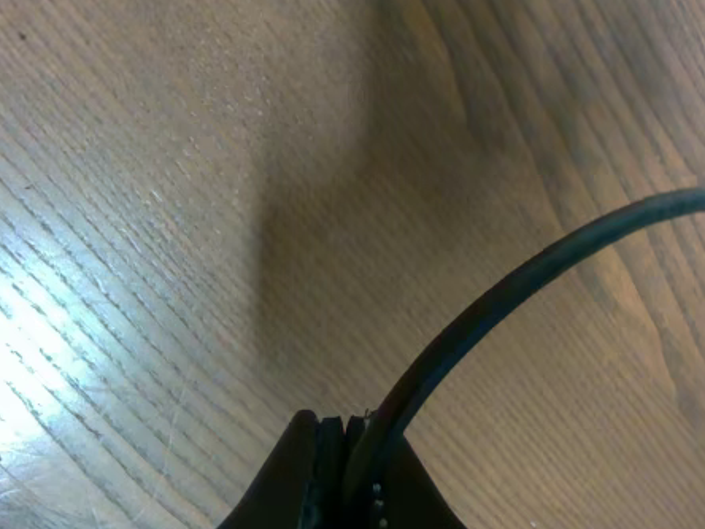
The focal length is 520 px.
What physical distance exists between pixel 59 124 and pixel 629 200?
0.213 meters

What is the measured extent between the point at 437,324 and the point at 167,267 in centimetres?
9.9

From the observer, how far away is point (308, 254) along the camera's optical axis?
0.589 ft

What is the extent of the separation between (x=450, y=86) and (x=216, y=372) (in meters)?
0.131

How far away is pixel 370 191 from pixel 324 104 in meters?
0.034

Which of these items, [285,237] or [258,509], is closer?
[258,509]

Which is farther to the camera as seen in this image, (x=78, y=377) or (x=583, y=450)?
(x=583, y=450)

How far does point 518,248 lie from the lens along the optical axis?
0.202 meters

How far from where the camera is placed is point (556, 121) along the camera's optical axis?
0.657ft

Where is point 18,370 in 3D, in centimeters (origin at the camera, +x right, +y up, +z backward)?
(-10.4, -3.3, -15.8)

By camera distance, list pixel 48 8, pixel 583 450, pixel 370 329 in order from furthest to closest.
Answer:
pixel 583 450, pixel 370 329, pixel 48 8

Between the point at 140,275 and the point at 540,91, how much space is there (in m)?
0.160

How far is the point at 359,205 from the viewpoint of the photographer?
182mm

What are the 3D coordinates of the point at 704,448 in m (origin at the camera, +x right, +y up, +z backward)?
(0.164, -0.086, -0.242)

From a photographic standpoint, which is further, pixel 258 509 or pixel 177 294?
pixel 177 294

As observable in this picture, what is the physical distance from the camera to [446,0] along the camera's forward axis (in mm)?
182

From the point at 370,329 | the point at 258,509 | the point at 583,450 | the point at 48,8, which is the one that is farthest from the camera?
the point at 583,450

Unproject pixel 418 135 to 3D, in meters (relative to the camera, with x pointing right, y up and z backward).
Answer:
(0.024, 0.046, -0.185)

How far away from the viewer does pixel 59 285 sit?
159 millimetres

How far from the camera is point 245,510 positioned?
61 millimetres

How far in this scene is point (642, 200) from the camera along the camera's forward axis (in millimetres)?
214

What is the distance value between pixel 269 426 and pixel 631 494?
169 millimetres

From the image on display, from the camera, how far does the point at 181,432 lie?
17.5cm
